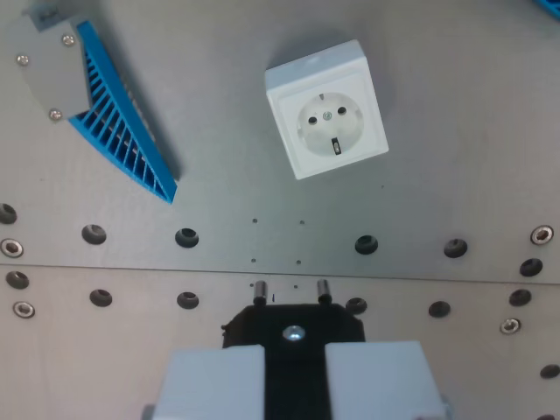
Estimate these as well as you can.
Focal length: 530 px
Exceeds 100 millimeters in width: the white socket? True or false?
False
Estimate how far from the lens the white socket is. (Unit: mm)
Roughly 308 millimeters
